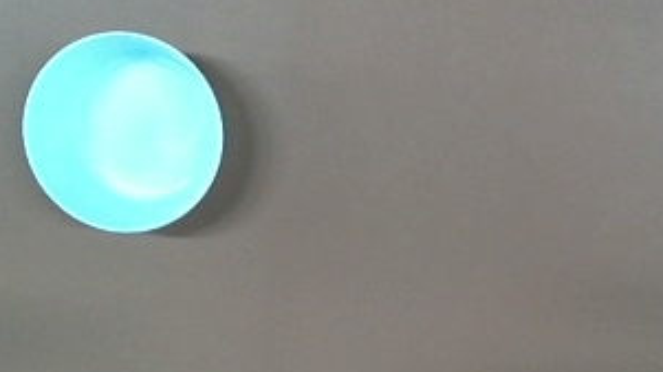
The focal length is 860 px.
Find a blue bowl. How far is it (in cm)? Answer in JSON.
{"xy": [122, 130], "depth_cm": 54.3}
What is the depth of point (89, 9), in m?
0.536
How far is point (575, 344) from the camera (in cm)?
56.3
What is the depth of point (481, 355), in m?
0.565
